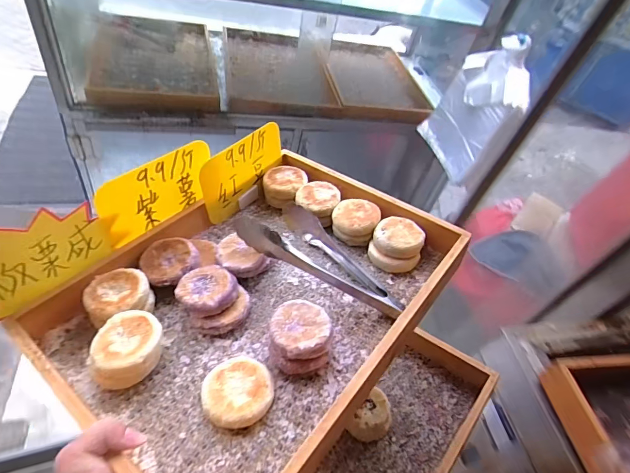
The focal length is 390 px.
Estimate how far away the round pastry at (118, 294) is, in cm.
39.0
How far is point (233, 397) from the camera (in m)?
0.33
